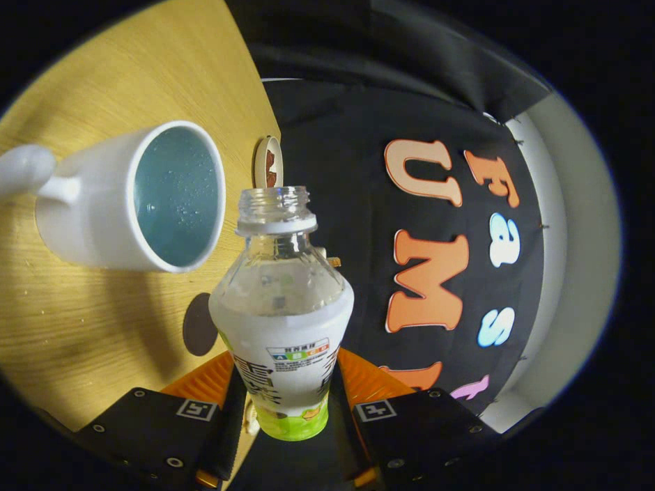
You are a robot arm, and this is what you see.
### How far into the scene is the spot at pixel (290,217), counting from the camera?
approximately 8.7 cm

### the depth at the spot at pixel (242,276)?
approximately 8.5 cm

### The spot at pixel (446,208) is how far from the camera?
approximately 69.9 cm

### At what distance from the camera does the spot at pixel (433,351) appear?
approximately 65.3 cm

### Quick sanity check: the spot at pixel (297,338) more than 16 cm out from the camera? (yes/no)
no

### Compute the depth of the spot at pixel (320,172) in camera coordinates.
approximately 69.7 cm

